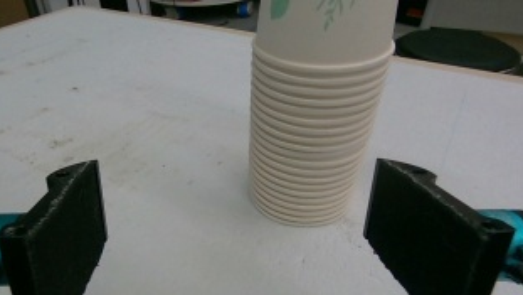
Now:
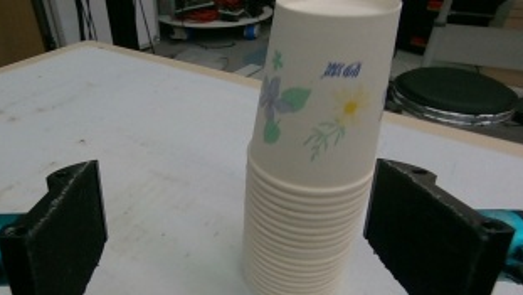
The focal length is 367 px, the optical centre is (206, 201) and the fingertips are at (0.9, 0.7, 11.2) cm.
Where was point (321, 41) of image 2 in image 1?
out of view
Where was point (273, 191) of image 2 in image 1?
[281, 76]
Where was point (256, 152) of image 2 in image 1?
[262, 38]
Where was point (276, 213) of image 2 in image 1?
[285, 104]
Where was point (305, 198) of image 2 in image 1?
[317, 79]
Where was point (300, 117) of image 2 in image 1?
out of view
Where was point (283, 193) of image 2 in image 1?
[292, 76]
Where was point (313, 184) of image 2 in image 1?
[326, 61]
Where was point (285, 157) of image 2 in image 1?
[294, 31]
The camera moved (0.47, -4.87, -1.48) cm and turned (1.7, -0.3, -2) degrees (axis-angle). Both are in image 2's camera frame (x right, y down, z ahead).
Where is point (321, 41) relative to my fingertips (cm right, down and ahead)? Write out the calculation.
In image 1: out of view, so can't triangulate
Depth by eye ≈ 14.7 cm
Right of the camera = (x - centre x) * depth / focal length = (321 - 206) * 14.7 / 367 = 4.6 cm
Down from the camera = (y - centre y) * depth / focal length = (41 - 201) * 14.7 / 367 = -6.4 cm
From the fingertips = (right, down, depth) - fingertips = (4.6, -6.4, 14.7) - (0.9, 0.7, 11.2) = (3.7, -7.1, 3.5) cm
Between the fingers? no
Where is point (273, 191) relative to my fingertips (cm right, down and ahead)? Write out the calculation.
In image 1: (281, 76)
Lens distortion: small
Without the rotation = (281, 76) rotated by (-1.7, 0.3, 2) degrees = (286, 91)
Shift in y = 91 - 191 = -100 px
Pixels from centre = 91 - 201 = -110 px
Depth = (focal length * move down - pixels from centre * move ahead) / shift = (367 * (-4.87) - (-110) * (-1.48)) / (-100) = (-1787.29 - 162.8) / (-100) = -1950.09 / (-100) = 19.5 cm
Right of the camera = (x - centre x) * depth / focal length = (273 - 206) * 19.5 / 367 = 3.6 cm
Down from the camera = (y - centre y) * depth / focal length = (191 - 201) * 19.5 / 367 = -0.5 cm
From the fingertips = (right, down, depth) - fingertips = (3.6, -0.5, 19.5) - (0.9, 0.7, 11.2) = (2.7, -1.2, 8.3) cm
Between the fingers? no
